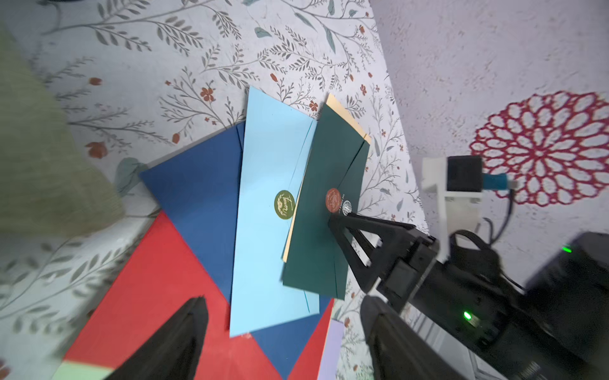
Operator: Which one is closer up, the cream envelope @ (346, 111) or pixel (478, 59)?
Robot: The cream envelope @ (346, 111)
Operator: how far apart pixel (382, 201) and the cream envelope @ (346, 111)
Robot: Approximately 14.7 centimeters
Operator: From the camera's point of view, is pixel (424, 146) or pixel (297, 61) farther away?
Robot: Pixel (424, 146)
